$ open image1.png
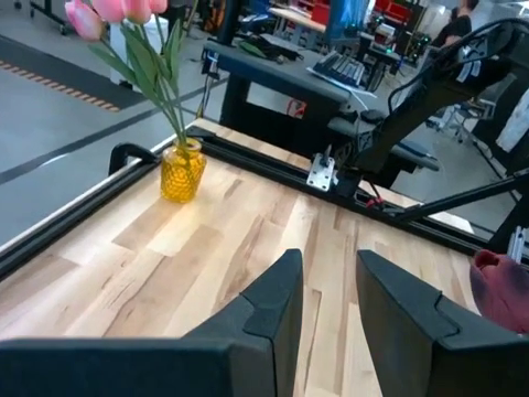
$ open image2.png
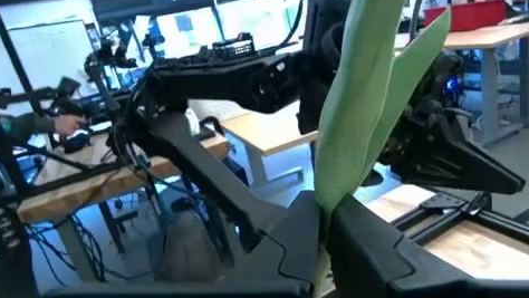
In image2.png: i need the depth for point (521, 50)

Roughly 2608 mm from the viewpoint.

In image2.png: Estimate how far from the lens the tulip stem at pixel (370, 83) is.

I'd estimate 97 mm.

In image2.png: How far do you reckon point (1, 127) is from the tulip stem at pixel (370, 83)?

Roughly 1559 mm.

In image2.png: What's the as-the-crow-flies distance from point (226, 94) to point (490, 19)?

About 2971 mm.

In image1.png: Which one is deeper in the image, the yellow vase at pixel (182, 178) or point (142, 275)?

The yellow vase at pixel (182, 178), by depth.

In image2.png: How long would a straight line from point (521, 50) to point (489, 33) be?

My estimate is 459 mm.

